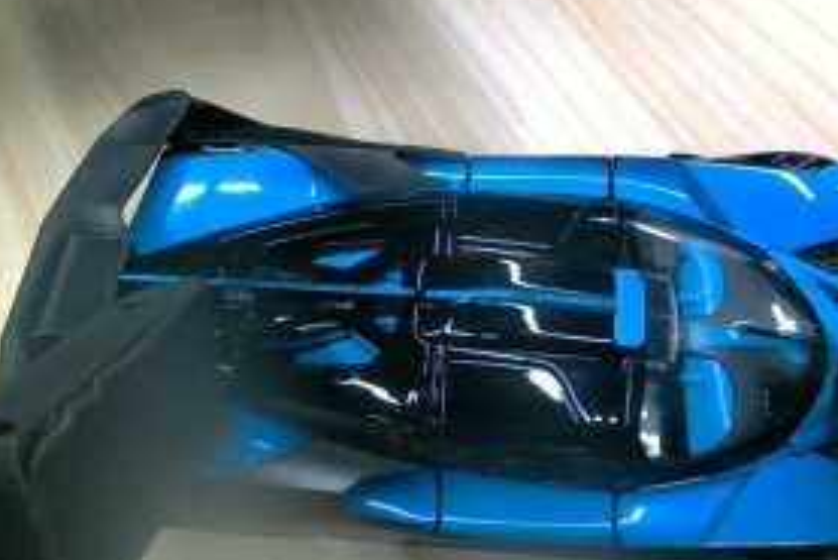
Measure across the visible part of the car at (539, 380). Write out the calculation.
Real size: about 6.3 cm
Endpoints: (526, 550), (557, 157)
Size in pixels = sqrt((557 - 526)^2 + (550 - 157)^2) = 394 px
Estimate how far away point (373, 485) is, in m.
0.092
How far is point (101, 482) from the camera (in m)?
0.061
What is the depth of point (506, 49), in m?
0.155
